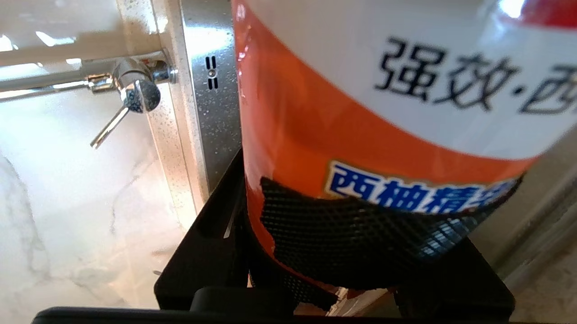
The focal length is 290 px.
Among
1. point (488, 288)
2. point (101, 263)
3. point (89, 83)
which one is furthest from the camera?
point (101, 263)

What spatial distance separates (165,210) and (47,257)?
0.238 meters

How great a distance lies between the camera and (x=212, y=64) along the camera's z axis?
0.423 m

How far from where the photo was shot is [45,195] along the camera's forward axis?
1.707ft

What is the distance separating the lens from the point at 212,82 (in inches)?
17.36

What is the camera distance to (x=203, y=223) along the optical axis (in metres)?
0.087

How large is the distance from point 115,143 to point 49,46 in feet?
0.684

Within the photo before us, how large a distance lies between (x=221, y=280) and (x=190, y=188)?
2.103 ft

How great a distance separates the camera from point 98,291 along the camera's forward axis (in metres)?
0.732

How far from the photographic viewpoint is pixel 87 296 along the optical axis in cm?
71.9

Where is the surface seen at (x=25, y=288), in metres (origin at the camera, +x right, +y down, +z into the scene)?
(-0.553, 0.255, 0.606)

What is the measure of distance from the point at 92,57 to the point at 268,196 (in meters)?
0.414

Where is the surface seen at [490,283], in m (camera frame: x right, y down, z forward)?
(0.052, 0.030, 0.075)

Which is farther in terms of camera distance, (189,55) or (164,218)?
(164,218)

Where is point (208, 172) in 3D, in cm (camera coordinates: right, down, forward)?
(-15.2, 1.1, 54.8)

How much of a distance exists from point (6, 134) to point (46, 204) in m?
0.155

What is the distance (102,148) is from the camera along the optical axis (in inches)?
20.63

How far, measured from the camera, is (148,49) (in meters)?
0.397

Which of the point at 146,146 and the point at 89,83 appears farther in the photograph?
the point at 146,146

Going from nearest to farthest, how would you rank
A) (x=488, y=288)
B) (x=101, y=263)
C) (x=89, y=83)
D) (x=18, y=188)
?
(x=488, y=288) → (x=89, y=83) → (x=18, y=188) → (x=101, y=263)

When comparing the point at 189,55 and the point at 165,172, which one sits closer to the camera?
the point at 189,55

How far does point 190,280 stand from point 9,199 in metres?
0.612

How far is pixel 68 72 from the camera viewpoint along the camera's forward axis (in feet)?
1.147
